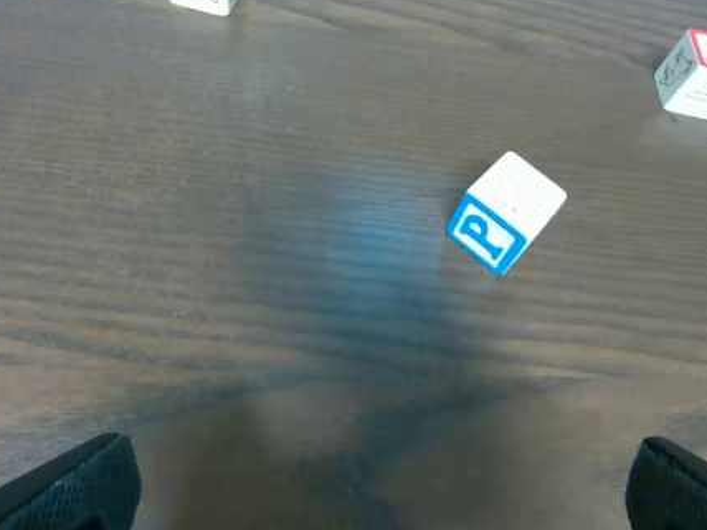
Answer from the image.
Input: Tell me the distance from the viewpoint to the point at 128,321.
Output: ~188 millimeters
Input: The point at 132,76: how much farther than the point at 365,449?
Output: ~64 millimeters
Input: Tell me: the point at 119,246 or the point at 656,12, which is nearer the camera?
Output: The point at 119,246
Input: Need depth of the point at 207,484 from the camera.
Output: ~167 millimeters
